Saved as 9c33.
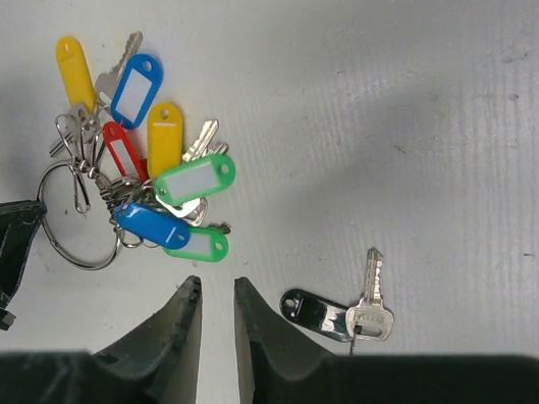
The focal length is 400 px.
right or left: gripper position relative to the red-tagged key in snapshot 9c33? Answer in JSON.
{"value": "right"}
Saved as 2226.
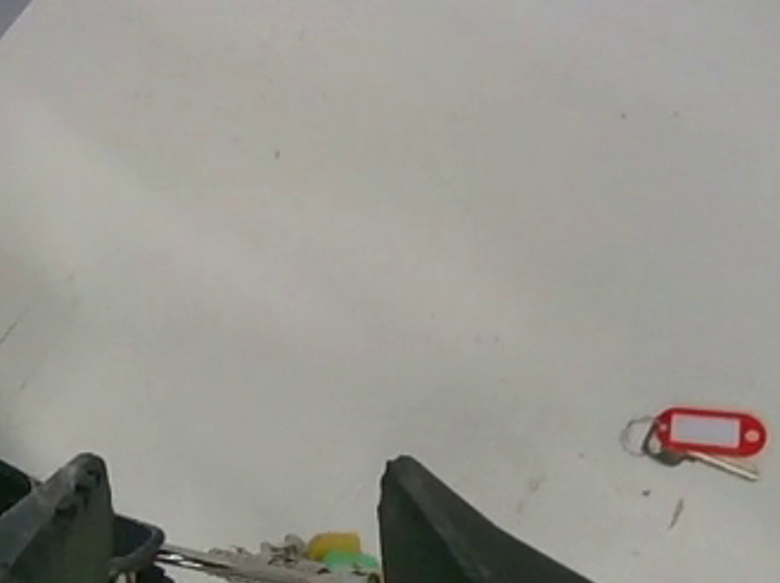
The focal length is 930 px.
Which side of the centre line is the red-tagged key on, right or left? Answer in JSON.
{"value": "right"}
